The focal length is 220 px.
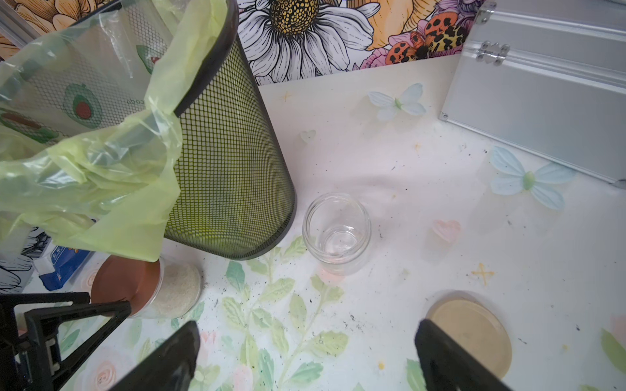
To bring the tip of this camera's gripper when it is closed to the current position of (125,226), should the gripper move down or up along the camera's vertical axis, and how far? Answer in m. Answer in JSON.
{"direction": "up", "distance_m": 0.036}

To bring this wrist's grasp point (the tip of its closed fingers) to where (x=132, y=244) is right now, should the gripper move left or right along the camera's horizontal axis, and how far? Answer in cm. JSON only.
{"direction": "left", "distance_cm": 12.7}

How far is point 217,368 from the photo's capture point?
315 millimetres

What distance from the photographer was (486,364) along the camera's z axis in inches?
9.85

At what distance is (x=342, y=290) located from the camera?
32.3 cm

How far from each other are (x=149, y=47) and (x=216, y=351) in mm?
380

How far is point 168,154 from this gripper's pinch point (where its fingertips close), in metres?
0.131

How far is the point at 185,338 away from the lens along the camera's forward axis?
0.082m

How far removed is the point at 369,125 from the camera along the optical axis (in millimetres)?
435

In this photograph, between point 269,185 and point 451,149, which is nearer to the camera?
point 269,185

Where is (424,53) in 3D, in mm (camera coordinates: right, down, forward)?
(260, -312, 484)

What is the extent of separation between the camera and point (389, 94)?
45.7 centimetres

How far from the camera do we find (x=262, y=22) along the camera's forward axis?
45.1 centimetres

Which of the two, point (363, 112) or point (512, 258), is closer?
point (512, 258)

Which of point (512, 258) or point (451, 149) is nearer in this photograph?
point (512, 258)

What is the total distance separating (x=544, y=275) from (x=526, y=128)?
0.194 metres

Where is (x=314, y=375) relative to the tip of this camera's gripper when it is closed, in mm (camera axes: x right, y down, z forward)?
(8, 159, 193)

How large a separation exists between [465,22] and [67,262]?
0.894 m

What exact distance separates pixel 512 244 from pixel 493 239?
0.022m

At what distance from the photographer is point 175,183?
6.24 inches

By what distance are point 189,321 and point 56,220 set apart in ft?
0.417

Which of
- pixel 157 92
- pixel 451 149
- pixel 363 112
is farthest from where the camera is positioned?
pixel 363 112

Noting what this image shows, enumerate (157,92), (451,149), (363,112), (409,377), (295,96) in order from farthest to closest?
(295,96) → (363,112) → (451,149) → (409,377) → (157,92)

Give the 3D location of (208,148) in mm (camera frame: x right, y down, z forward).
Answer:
(-84, -44, 184)

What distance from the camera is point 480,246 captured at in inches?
12.16

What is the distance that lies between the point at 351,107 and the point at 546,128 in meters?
0.304

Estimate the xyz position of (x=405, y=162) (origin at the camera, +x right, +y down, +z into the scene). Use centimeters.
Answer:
(17.3, -6.9, 38.6)
